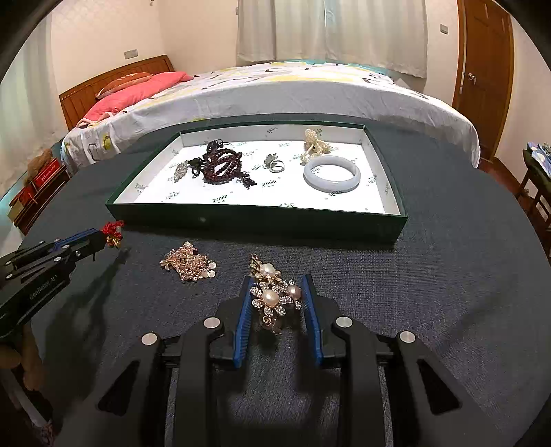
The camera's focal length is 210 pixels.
Estimate how far from the lens the pearl brooch @ (272, 296) is.
[A] 11.5 cm [B] 22.5 cm [C] 86.0 cm [D] 44.0 cm
Answer: [A]
I want to know how far the tabletop @ (448, 292) is from the pearl brooch @ (272, 296).
[A] 72.1 cm [B] 15.2 cm [C] 156.9 cm [D] 33.1 cm
Answer: [B]
Please identify which of the point at (447, 200) and the tabletop @ (448, 292) is nearest the camera.
[A] the point at (447, 200) [B] the tabletop @ (448, 292)
Answer: [B]
